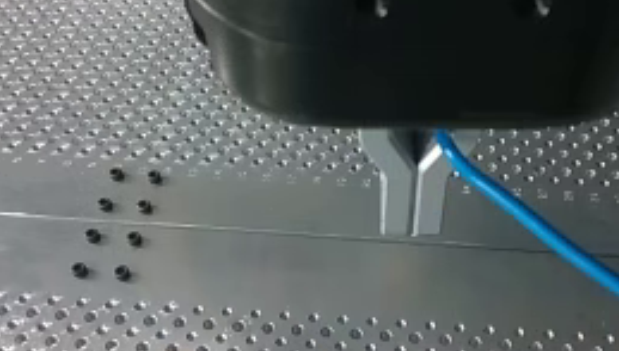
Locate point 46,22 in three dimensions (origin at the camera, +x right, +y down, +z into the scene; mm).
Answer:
(-251, -146, 718)

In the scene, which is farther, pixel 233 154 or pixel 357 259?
pixel 233 154

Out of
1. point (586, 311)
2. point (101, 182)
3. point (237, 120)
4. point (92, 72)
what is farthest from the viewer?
point (92, 72)

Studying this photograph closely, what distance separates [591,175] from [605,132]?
0.053m

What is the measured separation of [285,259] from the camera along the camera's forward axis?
530 mm

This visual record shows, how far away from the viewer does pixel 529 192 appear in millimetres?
564

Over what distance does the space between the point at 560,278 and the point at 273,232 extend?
21.2cm

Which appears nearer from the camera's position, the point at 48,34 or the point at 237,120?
the point at 237,120

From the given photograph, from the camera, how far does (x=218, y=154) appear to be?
601 millimetres

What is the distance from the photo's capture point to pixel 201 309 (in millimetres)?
506

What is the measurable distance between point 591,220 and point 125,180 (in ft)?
1.193

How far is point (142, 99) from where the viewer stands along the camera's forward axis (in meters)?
0.646

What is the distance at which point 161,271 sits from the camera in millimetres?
527

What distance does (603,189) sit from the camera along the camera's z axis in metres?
0.563

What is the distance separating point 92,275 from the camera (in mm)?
526

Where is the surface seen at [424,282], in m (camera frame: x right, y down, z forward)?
(0.082, 0.077, 0.512)

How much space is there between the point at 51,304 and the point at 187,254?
96mm

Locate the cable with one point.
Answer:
(610,285)
